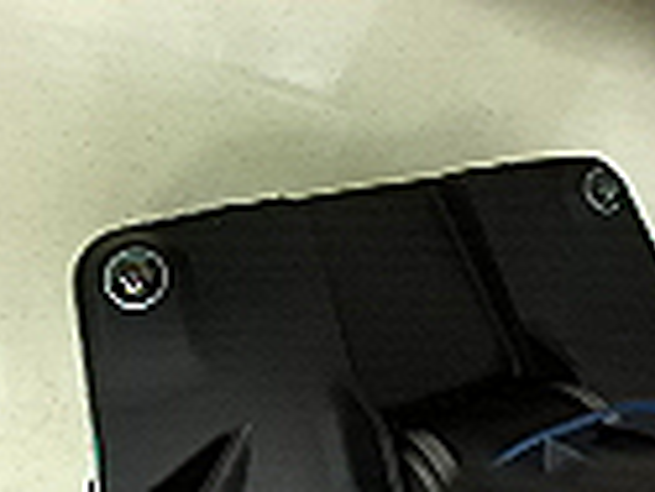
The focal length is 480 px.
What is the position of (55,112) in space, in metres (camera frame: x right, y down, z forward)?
(-0.425, -0.208, 0.732)

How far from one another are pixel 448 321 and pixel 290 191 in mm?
390

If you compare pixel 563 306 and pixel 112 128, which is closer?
pixel 563 306

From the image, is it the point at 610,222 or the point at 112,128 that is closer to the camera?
the point at 610,222

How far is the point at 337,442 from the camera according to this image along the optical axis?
1.344 ft

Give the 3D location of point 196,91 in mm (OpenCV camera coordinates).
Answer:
(-221, -261, 798)

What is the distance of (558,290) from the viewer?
0.53 meters

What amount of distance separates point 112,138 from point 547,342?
2.220 ft

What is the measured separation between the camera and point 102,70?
766 millimetres

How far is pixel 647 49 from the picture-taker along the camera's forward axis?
3.649 ft

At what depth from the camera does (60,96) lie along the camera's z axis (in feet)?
2.43

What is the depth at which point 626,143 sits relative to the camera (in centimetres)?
103.6

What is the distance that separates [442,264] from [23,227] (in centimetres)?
59.3

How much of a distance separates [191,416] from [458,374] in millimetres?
266

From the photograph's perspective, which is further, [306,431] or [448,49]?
[448,49]

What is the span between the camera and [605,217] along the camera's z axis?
1.883 feet

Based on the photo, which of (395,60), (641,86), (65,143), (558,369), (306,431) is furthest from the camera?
(641,86)

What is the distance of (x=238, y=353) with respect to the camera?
0.42 meters

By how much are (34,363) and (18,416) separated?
6.9 cm

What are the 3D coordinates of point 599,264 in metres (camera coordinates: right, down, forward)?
(0.314, 0.021, 0.553)

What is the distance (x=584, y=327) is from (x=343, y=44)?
649mm

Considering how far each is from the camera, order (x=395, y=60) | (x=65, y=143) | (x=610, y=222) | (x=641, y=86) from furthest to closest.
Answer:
1. (x=641, y=86)
2. (x=395, y=60)
3. (x=65, y=143)
4. (x=610, y=222)

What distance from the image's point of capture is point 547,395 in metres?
0.43
